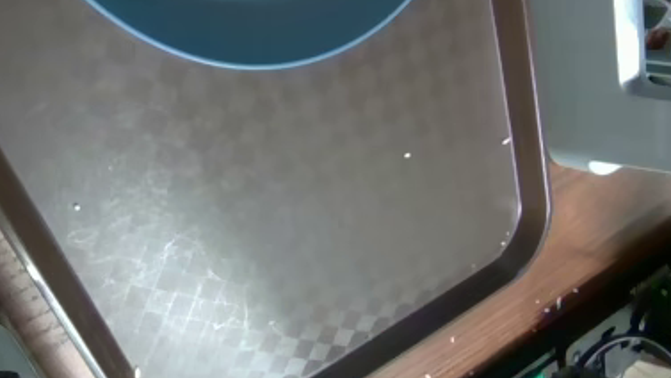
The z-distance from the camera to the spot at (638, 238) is 49.6 cm.
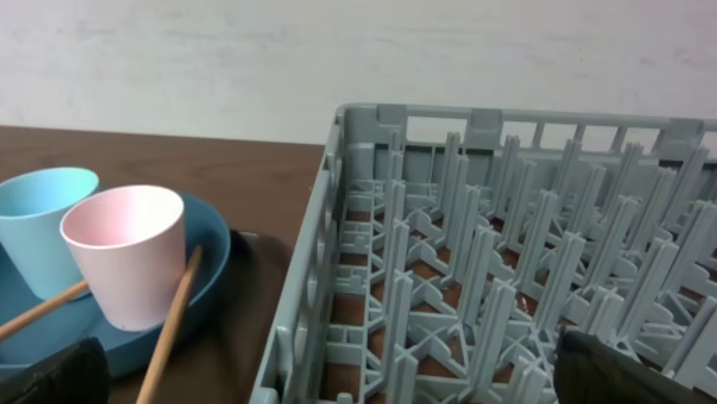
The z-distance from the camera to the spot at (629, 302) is 31.7 cm.
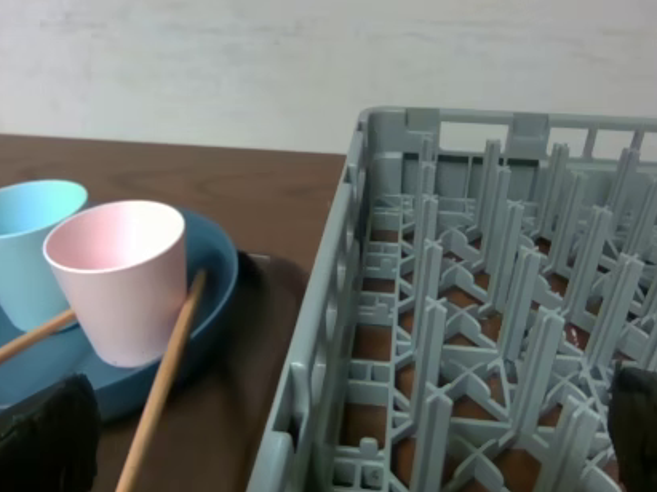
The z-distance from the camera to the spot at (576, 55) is 52.3 cm.
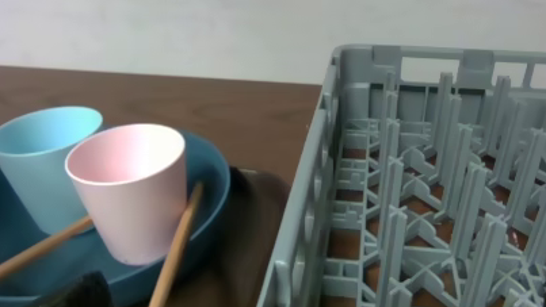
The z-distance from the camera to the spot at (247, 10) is 59.2 cm.
